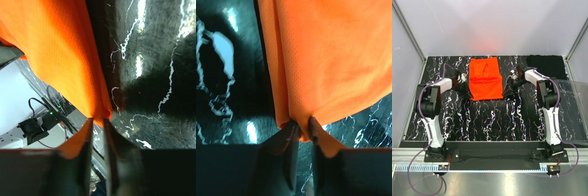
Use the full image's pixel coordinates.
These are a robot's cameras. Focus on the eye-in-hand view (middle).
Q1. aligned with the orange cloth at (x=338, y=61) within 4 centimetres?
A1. No

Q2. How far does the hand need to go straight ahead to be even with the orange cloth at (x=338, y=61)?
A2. 0.030 metres

